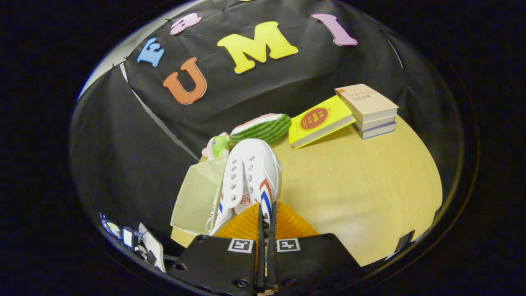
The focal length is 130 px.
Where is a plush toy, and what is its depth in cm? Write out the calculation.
Pixel: (267, 128)
Opposite edges: (233, 129), (288, 129)
Size in the image = 288 - 233 = 55 px
Physical size ≈ 24.1 cm
Distance from the camera = focal length * physical size / size in the image = 130 * 24.1 / 55 = 57.0 cm
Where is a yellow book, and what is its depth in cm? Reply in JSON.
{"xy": [327, 117], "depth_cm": 45.5}
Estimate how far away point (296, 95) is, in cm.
69.6
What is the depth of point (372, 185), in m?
0.29
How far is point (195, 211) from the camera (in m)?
0.40
